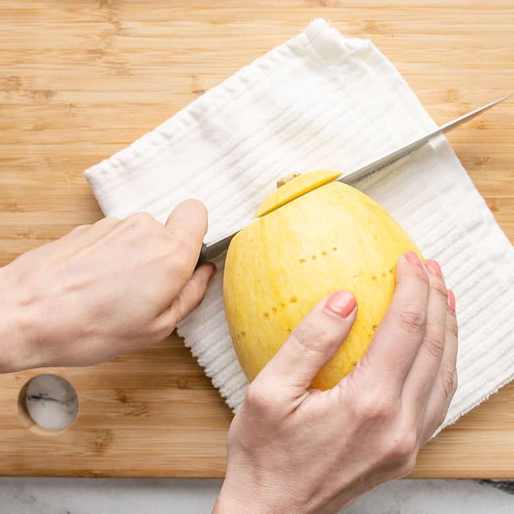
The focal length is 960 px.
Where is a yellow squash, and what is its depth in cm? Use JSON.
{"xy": [310, 270], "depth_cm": 51.4}
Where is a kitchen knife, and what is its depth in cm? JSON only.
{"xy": [356, 175], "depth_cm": 59.0}
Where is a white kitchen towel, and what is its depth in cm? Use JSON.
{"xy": [337, 133], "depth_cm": 60.5}
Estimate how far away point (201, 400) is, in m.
0.626
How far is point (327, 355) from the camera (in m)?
0.501
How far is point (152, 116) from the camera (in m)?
0.624
